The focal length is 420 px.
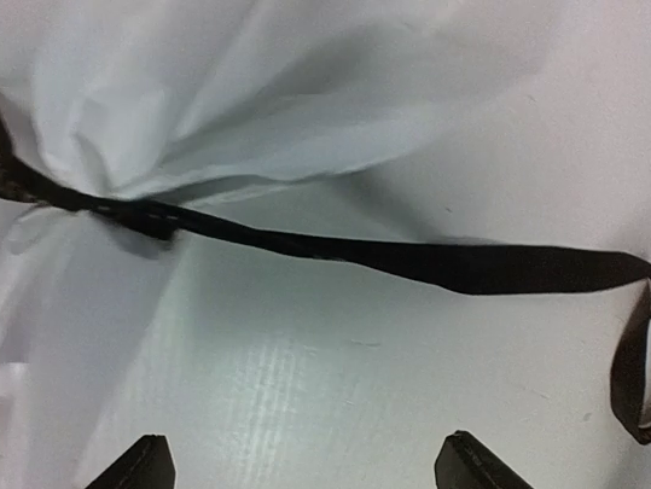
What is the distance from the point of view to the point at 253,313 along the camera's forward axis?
0.190 m

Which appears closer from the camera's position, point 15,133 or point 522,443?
point 15,133

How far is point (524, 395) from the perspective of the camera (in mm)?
203

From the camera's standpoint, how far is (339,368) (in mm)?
195

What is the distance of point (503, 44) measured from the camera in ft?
0.626

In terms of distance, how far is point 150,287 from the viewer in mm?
186

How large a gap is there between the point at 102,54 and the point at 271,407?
19.9 cm

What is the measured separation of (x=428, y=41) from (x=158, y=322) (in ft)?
0.630

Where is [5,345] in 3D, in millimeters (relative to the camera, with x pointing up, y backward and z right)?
(-57, -182, -180)

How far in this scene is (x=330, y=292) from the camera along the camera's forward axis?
19.2 cm

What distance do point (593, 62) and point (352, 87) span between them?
15.0 centimetres

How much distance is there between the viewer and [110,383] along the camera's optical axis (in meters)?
0.187

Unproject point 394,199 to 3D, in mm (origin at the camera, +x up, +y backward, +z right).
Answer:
(21, -192, 32)

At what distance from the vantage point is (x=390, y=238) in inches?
7.57

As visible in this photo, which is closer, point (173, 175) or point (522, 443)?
point (173, 175)

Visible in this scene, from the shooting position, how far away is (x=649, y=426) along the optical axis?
211 mm

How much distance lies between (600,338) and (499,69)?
16.2 cm

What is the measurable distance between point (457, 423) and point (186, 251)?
16.4cm

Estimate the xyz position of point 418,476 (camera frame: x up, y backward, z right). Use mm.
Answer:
(-127, -202, 53)

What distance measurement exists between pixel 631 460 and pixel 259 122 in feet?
1.072

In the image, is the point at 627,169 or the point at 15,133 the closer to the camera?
the point at 15,133
